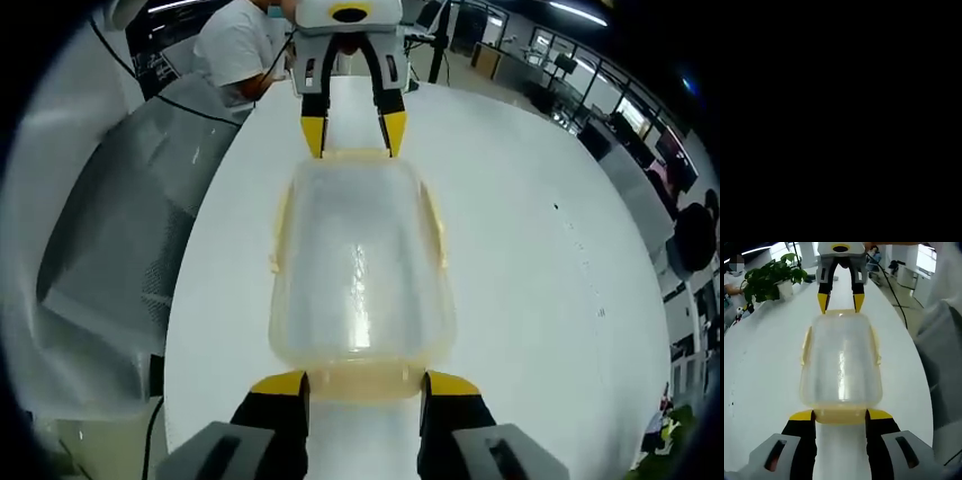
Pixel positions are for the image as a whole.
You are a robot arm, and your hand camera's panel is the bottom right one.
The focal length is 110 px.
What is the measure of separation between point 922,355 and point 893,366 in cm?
12.2

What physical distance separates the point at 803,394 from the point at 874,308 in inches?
14.44

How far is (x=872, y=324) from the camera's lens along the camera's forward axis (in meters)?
0.304

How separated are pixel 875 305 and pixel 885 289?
264.1 centimetres

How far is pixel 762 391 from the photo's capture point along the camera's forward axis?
20.9cm

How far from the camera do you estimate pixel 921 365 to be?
0.746 ft

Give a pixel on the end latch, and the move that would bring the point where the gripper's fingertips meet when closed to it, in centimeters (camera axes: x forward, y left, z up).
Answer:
[839, 415], offset (-1.3, -0.3, -1.3)

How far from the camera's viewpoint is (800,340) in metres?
0.285

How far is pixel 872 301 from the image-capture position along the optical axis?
0.376m

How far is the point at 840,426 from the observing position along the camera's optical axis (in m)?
0.174

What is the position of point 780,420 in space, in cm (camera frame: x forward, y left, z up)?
(17.6, 13.8, -13.3)

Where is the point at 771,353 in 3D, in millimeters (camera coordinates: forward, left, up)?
(269, 220, 24)

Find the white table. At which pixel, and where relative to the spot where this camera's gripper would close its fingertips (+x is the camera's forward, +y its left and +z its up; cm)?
(753, 385), offset (9.3, 25.5, -2.2)

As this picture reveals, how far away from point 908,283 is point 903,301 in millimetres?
1444

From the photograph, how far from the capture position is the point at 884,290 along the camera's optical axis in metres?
2.126

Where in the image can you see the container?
[841, 356]

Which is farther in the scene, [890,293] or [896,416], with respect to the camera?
[890,293]

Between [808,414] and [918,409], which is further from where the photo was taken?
[918,409]

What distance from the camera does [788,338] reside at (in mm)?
294
